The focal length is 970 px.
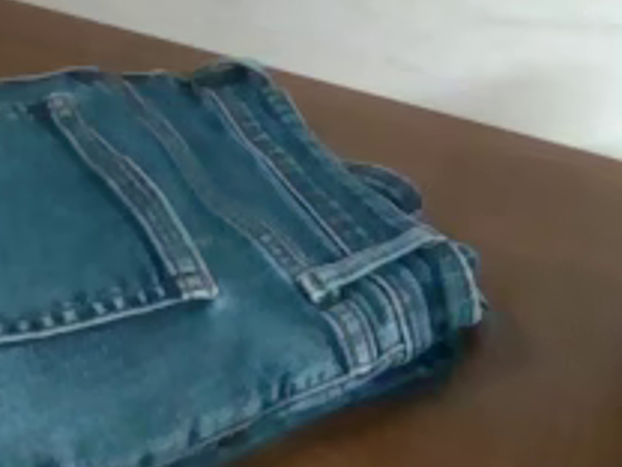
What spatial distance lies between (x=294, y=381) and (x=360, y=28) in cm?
34.8

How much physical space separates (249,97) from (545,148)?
0.230 metres

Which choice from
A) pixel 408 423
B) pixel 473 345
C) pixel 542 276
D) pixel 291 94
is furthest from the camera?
pixel 291 94

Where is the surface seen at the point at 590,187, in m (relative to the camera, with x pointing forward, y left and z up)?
(0.579, -0.169, 0.028)

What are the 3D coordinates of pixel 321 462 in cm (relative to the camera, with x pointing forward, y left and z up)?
(34.9, -0.4, -8.1)

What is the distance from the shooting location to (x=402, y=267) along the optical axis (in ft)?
1.194

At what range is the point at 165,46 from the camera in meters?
0.644

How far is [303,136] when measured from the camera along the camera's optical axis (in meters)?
0.451

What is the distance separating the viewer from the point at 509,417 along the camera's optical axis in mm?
389

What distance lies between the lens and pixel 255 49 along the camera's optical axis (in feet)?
2.104

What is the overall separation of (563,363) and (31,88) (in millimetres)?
262

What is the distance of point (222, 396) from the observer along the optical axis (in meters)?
0.309

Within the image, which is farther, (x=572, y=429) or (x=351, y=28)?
(x=351, y=28)

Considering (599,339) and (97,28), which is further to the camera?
(97,28)

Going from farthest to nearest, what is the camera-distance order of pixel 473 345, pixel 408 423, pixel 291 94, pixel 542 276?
pixel 291 94
pixel 542 276
pixel 473 345
pixel 408 423

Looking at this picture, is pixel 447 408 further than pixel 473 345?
No

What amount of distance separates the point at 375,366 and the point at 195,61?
34.0 cm

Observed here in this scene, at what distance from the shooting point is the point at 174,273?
0.330 meters

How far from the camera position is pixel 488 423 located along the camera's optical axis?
38.3cm

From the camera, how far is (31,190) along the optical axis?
35.6 centimetres

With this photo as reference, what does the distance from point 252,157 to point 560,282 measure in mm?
169

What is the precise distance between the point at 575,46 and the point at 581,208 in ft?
0.356

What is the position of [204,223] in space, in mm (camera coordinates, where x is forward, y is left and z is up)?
(365, 39, 4)
